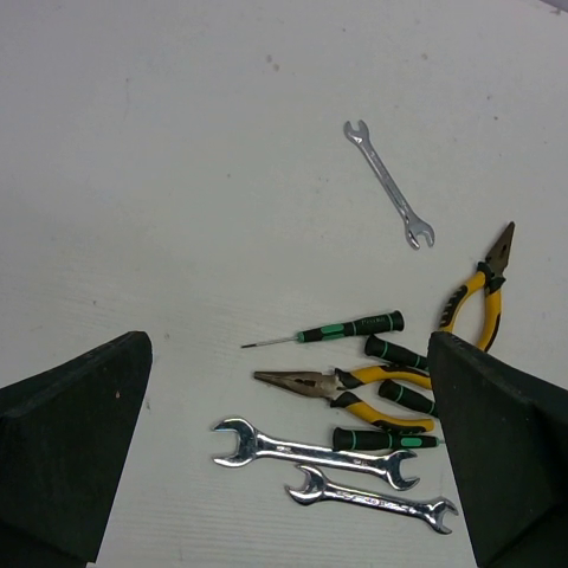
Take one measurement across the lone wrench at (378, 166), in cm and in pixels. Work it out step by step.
Real size ≈ 12.6 cm
Endpoints: (356, 128), (420, 236)
Apparent size = √((420 − 356)² + (236 − 128)²) = 126 px
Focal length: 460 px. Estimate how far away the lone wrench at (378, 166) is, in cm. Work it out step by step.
Depth = focal length × real size ÷ apparent size = 460 × 12.6 ÷ 126 = 46.0 cm
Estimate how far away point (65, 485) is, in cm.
9.8
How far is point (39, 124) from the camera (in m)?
0.377
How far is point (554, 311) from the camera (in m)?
0.487
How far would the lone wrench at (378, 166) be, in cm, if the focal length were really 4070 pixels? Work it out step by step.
Depth = focal length × real size ÷ apparent size = 4070 × 12.6 ÷ 126 = 407.0 cm
